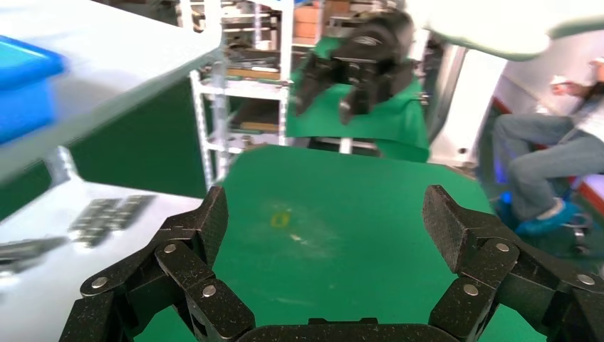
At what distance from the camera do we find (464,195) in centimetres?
70.0
